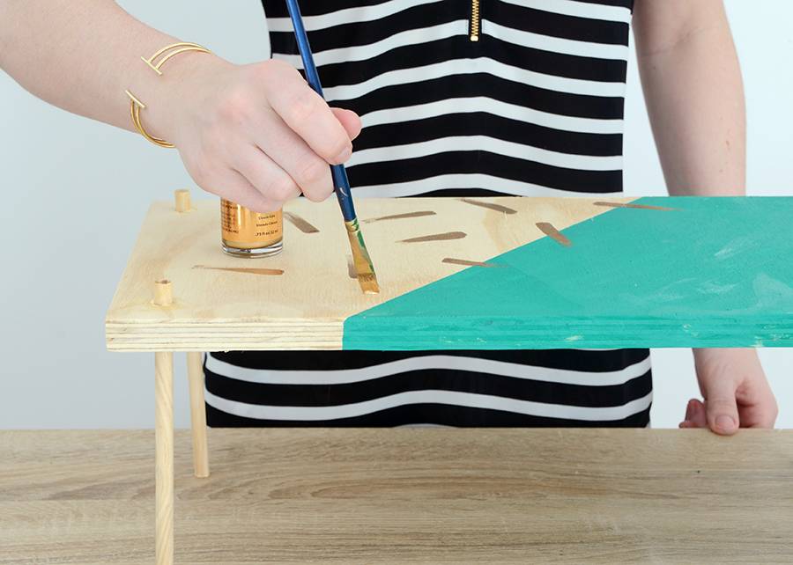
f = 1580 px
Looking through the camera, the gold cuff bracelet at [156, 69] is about 107.5 centimetres away.
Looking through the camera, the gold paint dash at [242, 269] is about 115.1 centimetres away.
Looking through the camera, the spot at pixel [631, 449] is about 137.7 centimetres away.
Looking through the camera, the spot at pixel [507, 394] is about 146.8 centimetres away.
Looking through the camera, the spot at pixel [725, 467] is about 134.5 centimetres away.
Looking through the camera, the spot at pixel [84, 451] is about 135.3 centimetres away.
